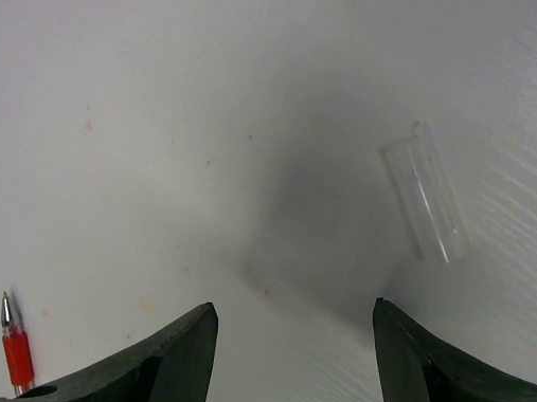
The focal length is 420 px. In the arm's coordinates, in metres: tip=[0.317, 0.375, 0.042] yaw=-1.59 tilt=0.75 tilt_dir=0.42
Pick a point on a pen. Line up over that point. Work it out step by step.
Pen: at (14, 335)
Spot straight below the gripper: (304, 303)
Error right in the picture ~ -0.169 m
Error up in the picture ~ -0.037 m
Picture right, in the arm's axes = (cos(yaw), sin(yaw)) = (cos(-1.59), sin(-1.59)) = (-0.019, -1.000)
Picture up, in the arm's axes = (-sin(yaw), cos(yaw)) = (1.000, -0.019)
Move = error right * picture right + error up * picture up = -0.169 * (-0.019, -1.000) + (-0.037) * (1.000, -0.019) = (-0.034, 0.170) m
Goal = tip + move = (0.317, 0.375) + (-0.034, 0.170) = (0.283, 0.545) m
Distance to move = sqrt((-0.034)**2 + 0.170**2) = 0.173 m
Lined up before the move (within 0.02 m)? 0.173 >= 0.02, so no
